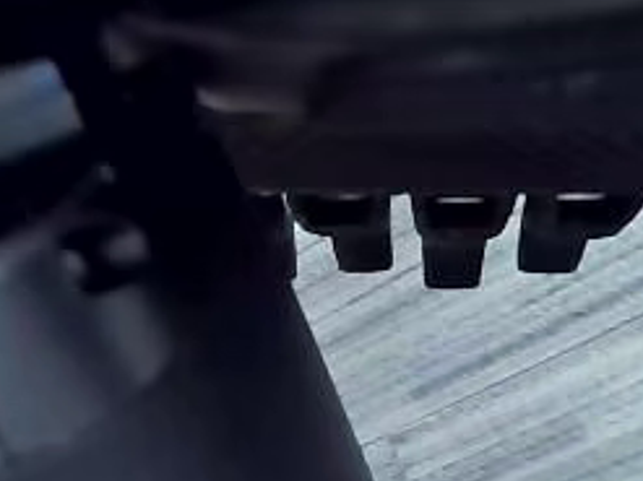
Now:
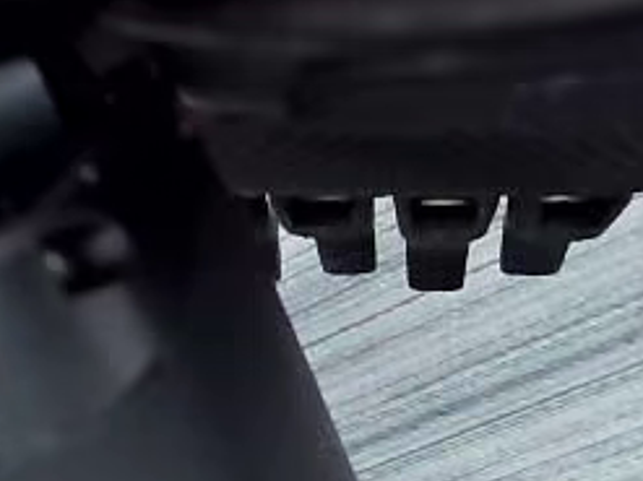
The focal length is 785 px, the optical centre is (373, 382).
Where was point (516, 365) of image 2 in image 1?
out of view
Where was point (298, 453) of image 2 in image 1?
on the gripper
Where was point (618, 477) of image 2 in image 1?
out of view
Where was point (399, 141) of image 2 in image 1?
on the gripper
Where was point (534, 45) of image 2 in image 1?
on the gripper
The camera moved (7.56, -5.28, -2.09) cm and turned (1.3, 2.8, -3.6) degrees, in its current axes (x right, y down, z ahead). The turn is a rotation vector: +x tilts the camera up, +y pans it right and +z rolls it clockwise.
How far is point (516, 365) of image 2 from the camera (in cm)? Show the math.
Match in image 1: out of view, so can't triangulate
Depth: about 60.0 cm
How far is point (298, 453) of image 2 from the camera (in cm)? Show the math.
Match in image 1: it moves with the camera, so can't triangulate
Depth: about 6.8 cm
